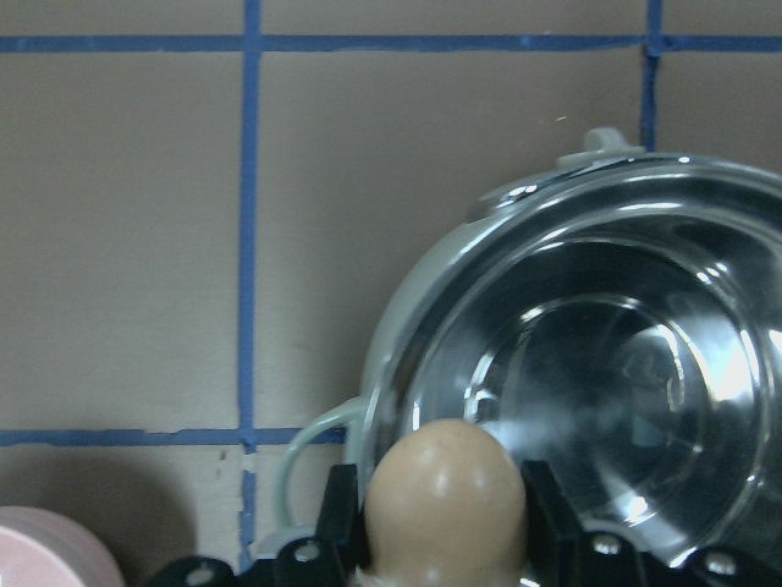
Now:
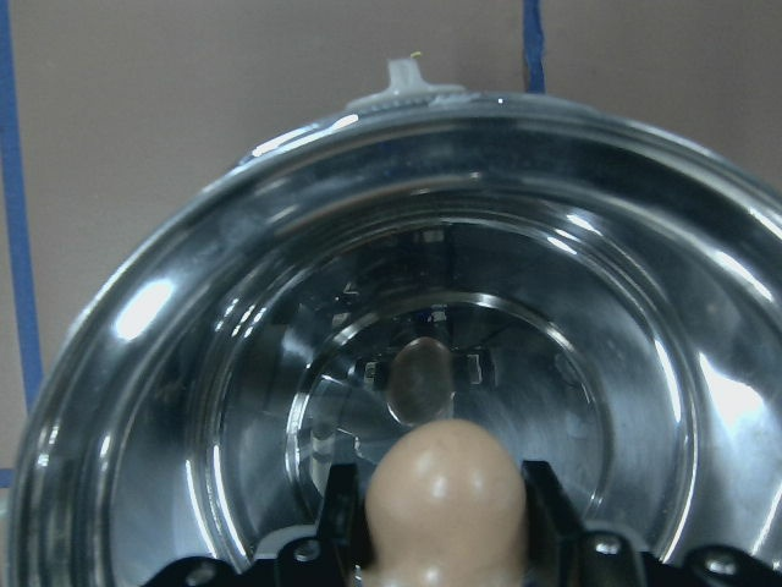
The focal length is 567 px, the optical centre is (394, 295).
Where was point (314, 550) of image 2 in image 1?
on the gripper
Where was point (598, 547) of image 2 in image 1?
on the gripper
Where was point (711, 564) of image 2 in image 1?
on the gripper
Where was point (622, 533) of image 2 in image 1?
on the gripper
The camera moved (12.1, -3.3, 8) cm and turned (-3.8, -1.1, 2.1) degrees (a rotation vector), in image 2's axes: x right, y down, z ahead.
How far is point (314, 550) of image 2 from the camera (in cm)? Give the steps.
In image 1: it moves with the camera, so can't triangulate
Depth by eye ≈ 11.2 cm
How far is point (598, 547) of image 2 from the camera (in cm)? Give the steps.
In image 1: it moves with the camera, so can't triangulate
Depth by eye ≈ 11.0 cm
